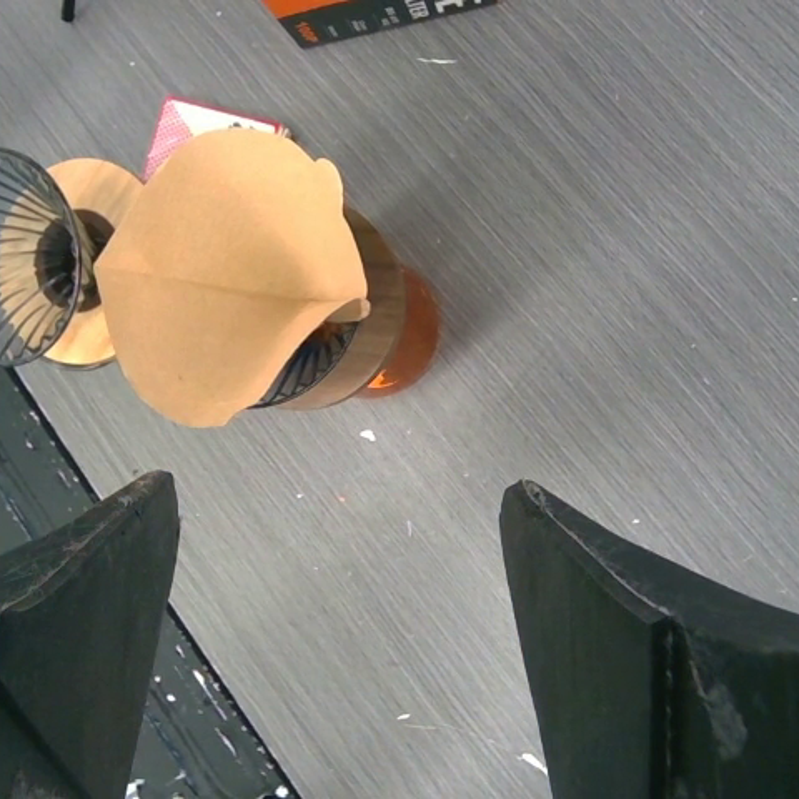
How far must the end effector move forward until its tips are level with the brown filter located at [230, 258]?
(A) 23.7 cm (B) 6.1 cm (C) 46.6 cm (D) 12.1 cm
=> D
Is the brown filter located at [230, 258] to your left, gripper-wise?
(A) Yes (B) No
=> A
